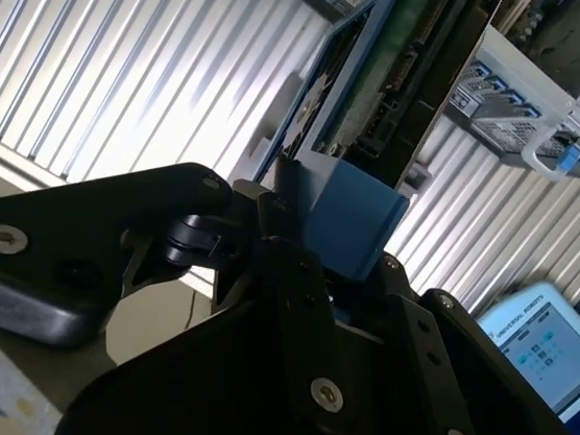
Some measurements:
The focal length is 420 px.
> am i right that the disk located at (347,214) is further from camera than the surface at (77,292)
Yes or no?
yes
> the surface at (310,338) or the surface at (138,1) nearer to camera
the surface at (310,338)
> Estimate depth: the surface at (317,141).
16.2 cm
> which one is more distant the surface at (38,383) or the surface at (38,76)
the surface at (38,76)
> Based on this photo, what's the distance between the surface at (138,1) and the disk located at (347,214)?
43.6 cm
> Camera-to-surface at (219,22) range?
45.5 cm
